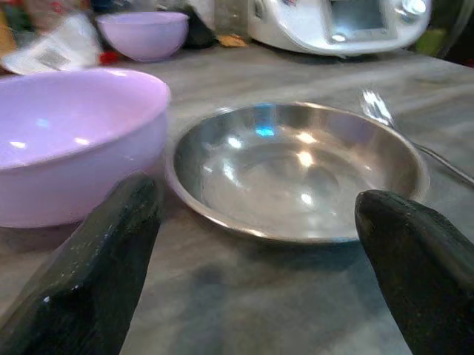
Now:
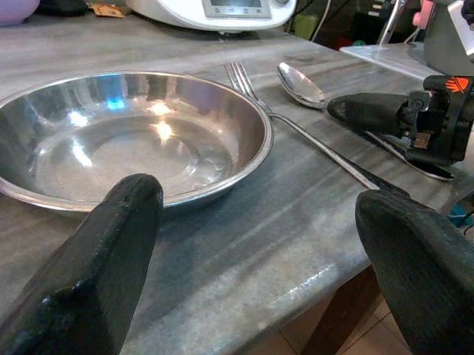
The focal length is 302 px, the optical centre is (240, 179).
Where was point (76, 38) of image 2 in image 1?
[211, 68]
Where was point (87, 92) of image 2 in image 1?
[243, 120]
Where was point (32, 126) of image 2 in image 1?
[201, 148]
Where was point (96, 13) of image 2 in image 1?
[224, 44]
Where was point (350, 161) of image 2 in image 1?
out of view
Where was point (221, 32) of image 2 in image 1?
[343, 56]
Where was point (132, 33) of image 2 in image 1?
[256, 61]
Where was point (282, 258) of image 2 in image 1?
hidden
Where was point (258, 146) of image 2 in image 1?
[411, 181]
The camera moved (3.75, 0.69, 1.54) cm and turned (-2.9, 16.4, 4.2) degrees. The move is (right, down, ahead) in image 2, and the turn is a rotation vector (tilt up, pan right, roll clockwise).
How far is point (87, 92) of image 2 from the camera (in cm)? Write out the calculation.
In image 1: (243, 120)
Lens distortion: small
Corrected for the turn = (243, 120) rotated by (2.9, -16.4, -4.2) degrees = (149, 104)
Shift in x = 149 - 87 = 62 px
Pixels from centre = 149 - 240 = -91 px
Depth = (focal length × move right - pixels from centre × move ahead) / shift = (302 × 3.75 - (-91) × 1.54) / 62 = (1132.5 - (-140.14)) / 62 = 1272.64 / 62 = 20.5 cm
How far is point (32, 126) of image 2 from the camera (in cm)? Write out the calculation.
In image 1: (201, 148)
Lens distortion: small
Corrected for the turn = (201, 148) rotated by (2.9, -16.4, -4.2) degrees = (103, 136)
Shift in x = 103 - 32 = 71 px
Pixels from centre = 103 - 240 = -137 px
Depth = (focal length × move right - pixels from centre × move ahead) / shift = (302 × 3.75 - (-137) × 1.54) / 71 = (1132.5 - (-210.98)) / 71 = 1343.48 / 71 = 18.9 cm
